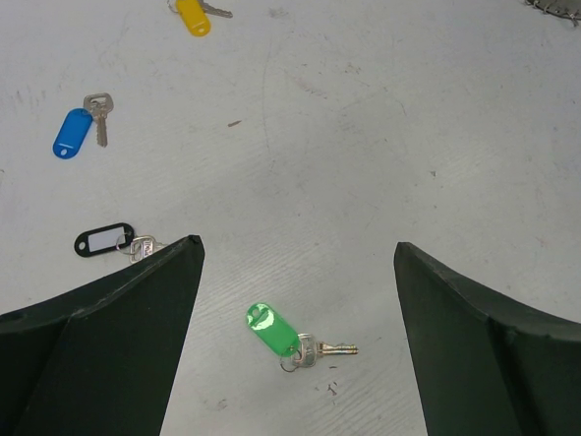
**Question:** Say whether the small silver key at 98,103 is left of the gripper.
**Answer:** yes

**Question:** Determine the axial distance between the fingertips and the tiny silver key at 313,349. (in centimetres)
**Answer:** 2.1

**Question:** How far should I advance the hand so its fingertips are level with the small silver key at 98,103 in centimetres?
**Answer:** 20.8

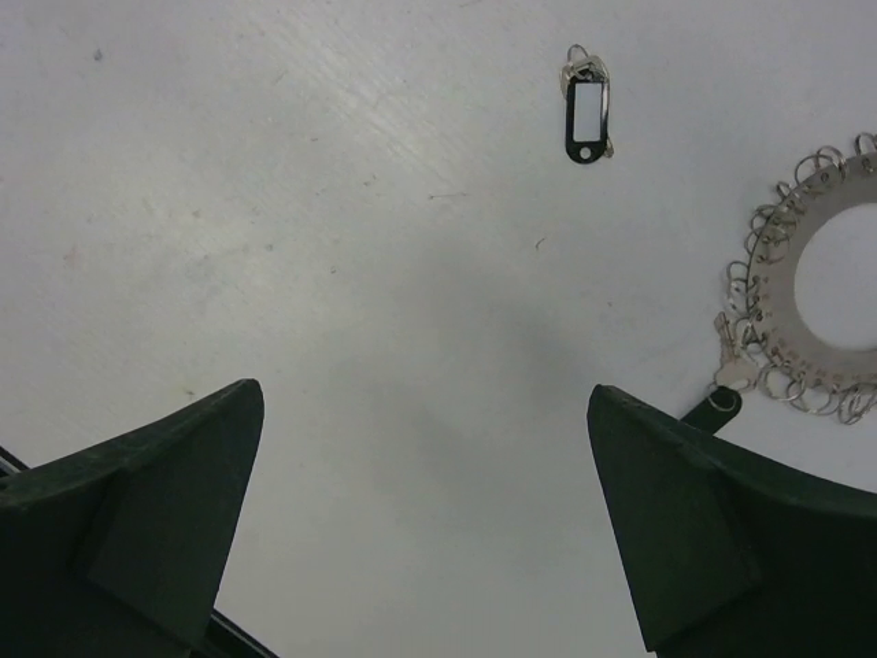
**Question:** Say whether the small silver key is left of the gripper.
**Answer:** no

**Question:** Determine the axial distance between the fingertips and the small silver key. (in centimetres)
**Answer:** 10.4

